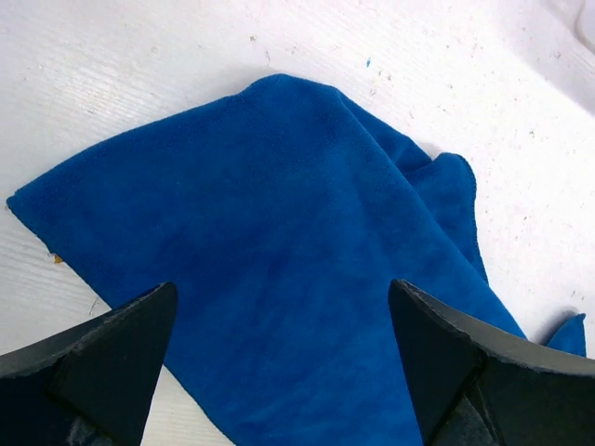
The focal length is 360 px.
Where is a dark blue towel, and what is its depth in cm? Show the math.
Position in the image: (271, 199)
Endpoints: (168, 365), (407, 137)
Size in the image = sqrt((407 - 168)^2 + (365 - 137)^2) = 330 px
Actual size ≈ 20.9 cm
Distance = focal length * actual size / size in the image = 360 * 20.9 / 330 = 22.8 cm
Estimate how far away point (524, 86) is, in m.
0.29
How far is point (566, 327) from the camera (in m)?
0.33
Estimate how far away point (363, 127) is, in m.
0.23
